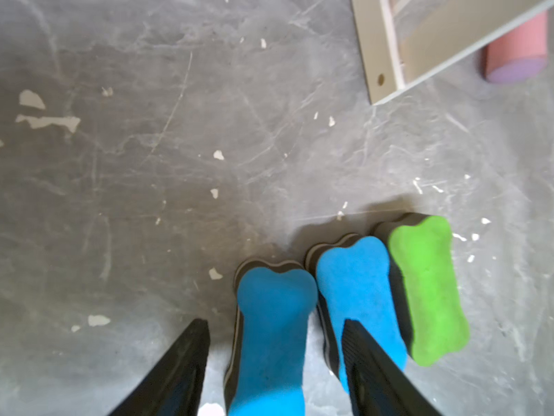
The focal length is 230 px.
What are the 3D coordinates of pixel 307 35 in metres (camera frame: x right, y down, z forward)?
(0.016, -0.089, 0.126)

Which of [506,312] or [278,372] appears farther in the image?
[506,312]

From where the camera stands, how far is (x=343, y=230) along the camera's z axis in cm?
13.4

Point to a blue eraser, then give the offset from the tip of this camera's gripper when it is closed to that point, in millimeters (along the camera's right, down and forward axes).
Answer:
[275,288], offset (2, -14, 8)

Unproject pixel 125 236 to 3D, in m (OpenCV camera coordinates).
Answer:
(-0.071, 0.013, 0.107)

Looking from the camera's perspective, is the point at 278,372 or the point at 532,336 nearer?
the point at 278,372

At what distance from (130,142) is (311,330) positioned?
0.130m

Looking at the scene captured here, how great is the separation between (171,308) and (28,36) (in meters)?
0.130

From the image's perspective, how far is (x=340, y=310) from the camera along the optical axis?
11.4 cm

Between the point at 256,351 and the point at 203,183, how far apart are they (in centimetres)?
7.7

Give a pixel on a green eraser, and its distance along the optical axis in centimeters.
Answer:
[427, 284], 12.2 centimeters

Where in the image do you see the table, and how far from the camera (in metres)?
(117, 162), 0.106 metres

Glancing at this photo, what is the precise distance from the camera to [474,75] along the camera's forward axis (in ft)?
0.502

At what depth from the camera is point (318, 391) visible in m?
0.133

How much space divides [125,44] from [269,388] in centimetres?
16.2

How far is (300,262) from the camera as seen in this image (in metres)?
0.128

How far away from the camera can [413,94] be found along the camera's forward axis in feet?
0.468

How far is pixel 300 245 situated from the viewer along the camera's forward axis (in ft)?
0.420

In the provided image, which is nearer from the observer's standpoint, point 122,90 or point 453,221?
point 122,90

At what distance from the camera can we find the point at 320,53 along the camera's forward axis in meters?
0.128
